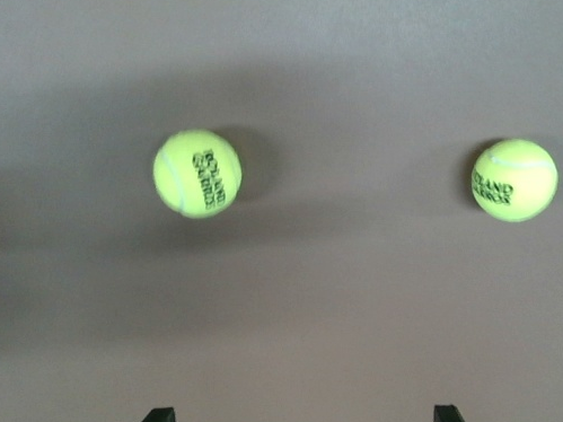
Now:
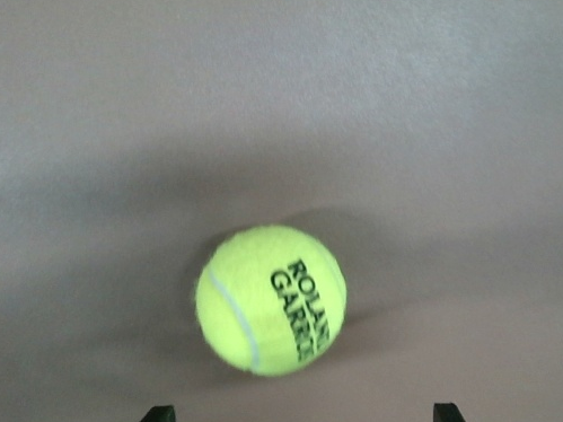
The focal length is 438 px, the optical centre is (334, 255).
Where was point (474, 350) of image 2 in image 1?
[326, 228]
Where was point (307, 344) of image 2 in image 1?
[210, 199]
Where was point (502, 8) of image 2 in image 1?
[351, 17]
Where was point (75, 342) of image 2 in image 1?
[79, 188]
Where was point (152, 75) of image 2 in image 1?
[137, 28]
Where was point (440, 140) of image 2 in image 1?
[310, 93]
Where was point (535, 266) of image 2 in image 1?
[366, 180]
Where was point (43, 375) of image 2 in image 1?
[58, 206]
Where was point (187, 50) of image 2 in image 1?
[159, 16]
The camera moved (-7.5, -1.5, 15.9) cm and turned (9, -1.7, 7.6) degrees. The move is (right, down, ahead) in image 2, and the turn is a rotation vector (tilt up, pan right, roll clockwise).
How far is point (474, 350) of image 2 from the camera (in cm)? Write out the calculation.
In image 1: (326, 228)
Lens distortion: small
With the camera's turn undone = (326, 228) rotated by (-9, 1.7, -7.6) degrees = (340, 297)
Shift in x = 340 − 474 = -134 px
Pixels from centre = 340 − 334 = 6 px
Depth = (focal length × move right − pixels from centre × move ahead) / shift = (438 × (-7.5) − 6 × 15.9) / (-134) = (-3285 − 95.4) / (-134) = -3380.4 / (-134) = 25.2 cm
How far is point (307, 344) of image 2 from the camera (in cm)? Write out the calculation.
In image 1: (210, 199)
Lens distortion: small
With the camera's turn undone = (210, 199) rotated by (-9, 1.7, -7.6) degrees = (223, 284)
Shift in x = 223 − 307 = -84 px
Pixels from centre = 223 − 334 = -111 px
Depth = (focal length × move right − pixels from centre × move ahead) / shift = (438 × (-7.5) − (-111) × 15.9) / (-84) = (-3285 − (-1764.9)) / (-84) = -1520.1 / (-84) = 18.1 cm
